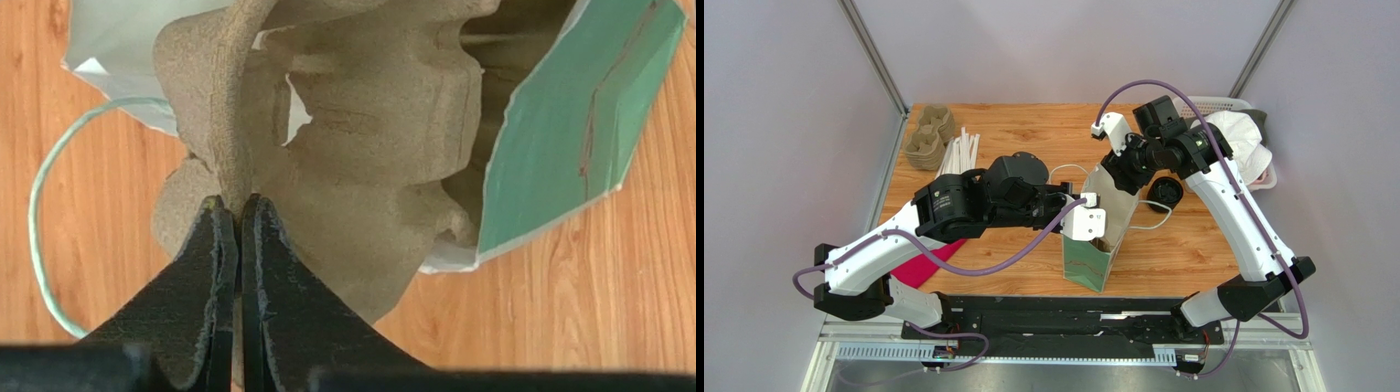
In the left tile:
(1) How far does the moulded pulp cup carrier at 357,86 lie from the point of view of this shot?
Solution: 7 inches
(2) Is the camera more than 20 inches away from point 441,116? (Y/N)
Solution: N
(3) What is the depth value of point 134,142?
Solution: 25 inches
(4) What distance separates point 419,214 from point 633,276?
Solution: 13 inches
